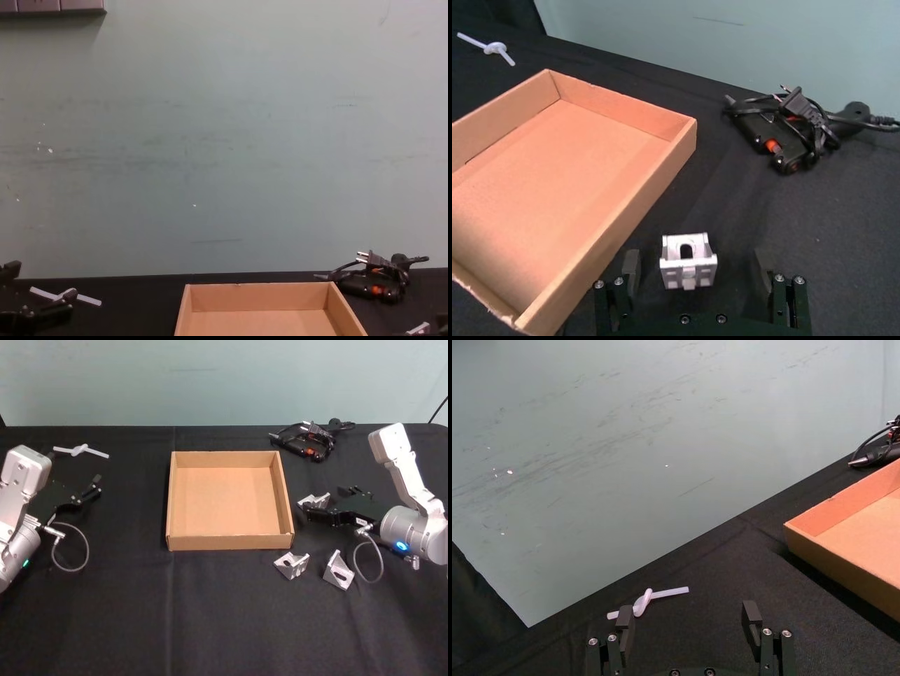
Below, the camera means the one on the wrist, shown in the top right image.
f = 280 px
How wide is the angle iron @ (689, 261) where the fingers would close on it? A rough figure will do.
4cm
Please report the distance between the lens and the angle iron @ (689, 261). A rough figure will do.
17cm
